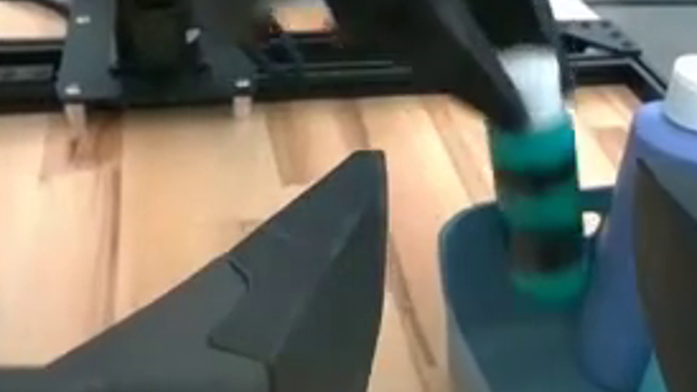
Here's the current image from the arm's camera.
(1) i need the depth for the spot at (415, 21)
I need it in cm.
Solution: 28.1 centimetres.
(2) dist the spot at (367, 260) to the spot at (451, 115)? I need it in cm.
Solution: 51.4 centimetres.
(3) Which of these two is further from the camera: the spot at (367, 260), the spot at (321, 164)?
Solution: The spot at (321, 164).
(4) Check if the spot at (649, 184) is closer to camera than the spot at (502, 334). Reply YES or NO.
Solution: YES.
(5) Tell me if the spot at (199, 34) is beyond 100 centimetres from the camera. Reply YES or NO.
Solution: NO.
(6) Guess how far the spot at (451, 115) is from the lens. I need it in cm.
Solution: 59.5 centimetres.
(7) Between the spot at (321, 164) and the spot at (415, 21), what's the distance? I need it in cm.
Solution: 26.4 centimetres.
